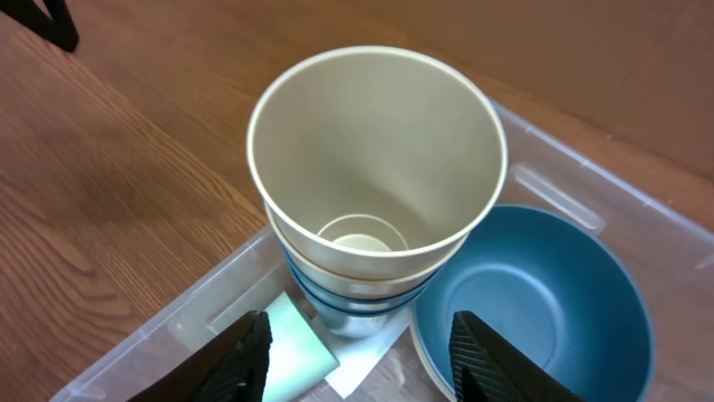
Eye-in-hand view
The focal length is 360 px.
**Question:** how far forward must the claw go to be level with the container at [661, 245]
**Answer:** 26.4 cm.

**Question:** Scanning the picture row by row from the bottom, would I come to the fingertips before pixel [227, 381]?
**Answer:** No.

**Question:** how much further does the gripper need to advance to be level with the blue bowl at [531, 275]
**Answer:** 20.4 cm.

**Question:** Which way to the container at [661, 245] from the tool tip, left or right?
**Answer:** Right.

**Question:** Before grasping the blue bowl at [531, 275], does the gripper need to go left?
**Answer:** No.

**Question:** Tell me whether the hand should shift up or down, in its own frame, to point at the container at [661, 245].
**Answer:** Down.

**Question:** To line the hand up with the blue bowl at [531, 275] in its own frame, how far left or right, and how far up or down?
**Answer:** Right: 16.3 cm / down: 13.1 cm.

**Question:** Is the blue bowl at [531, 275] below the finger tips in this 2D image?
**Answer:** No.

